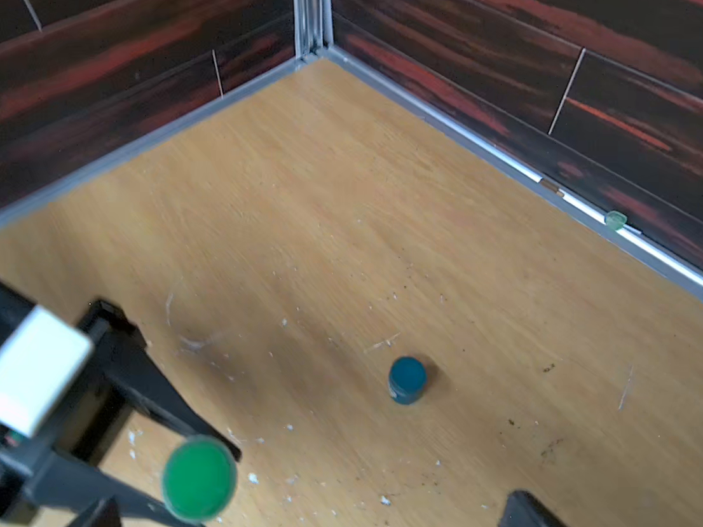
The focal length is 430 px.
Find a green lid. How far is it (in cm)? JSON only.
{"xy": [201, 467], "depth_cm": 18.3}
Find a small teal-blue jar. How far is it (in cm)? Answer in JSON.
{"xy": [409, 375], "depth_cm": 38.8}
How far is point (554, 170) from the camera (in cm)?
56.2
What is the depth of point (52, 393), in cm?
13.4
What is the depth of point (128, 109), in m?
0.674
